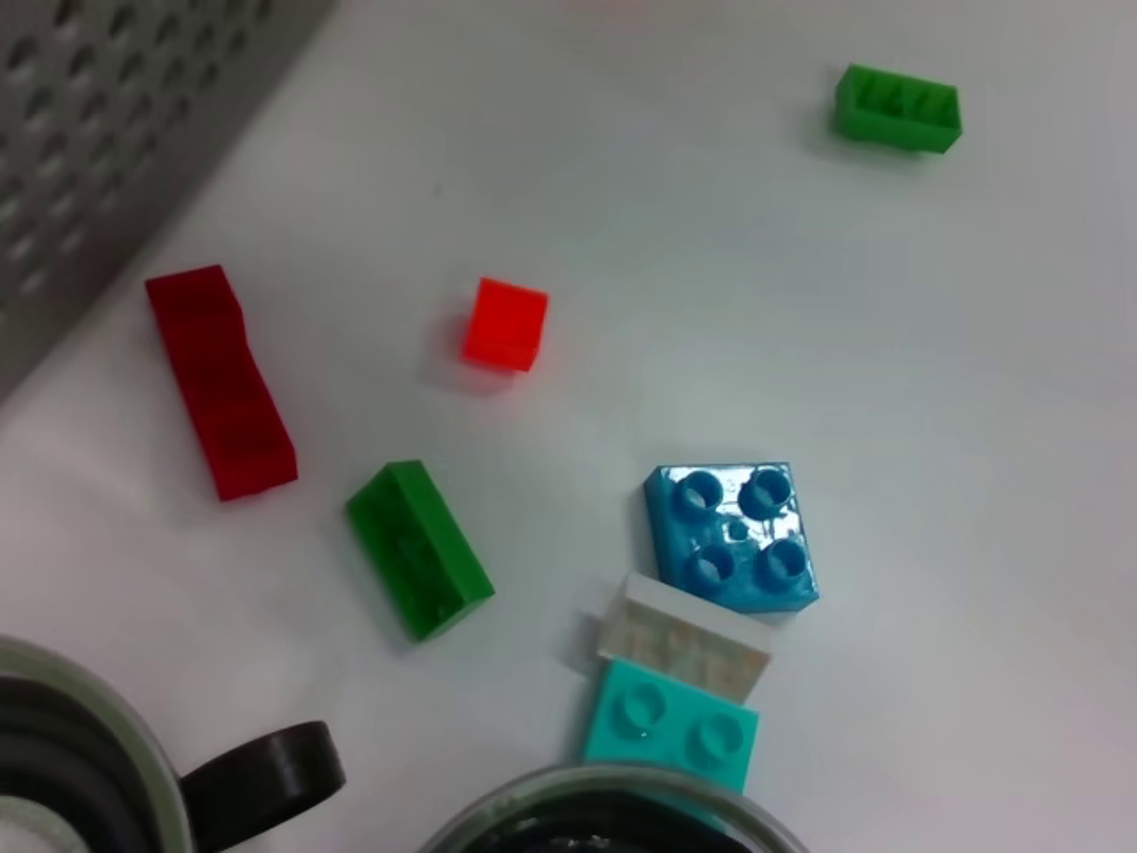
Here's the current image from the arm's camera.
**Question:** Does the blue block located at (729, 532) have a width below 2 cm? Yes or no?
**Answer:** No

**Question:** If the red block located at (238, 425) were picked up and set down at the blue block located at (729, 532), which way would it have moved across the image: left or right?
**Answer:** Right

**Question:** Does the red block located at (238, 425) stay within the width that fits between gripper fingers opened to 3.4 cm? Yes or no?
**Answer:** Yes

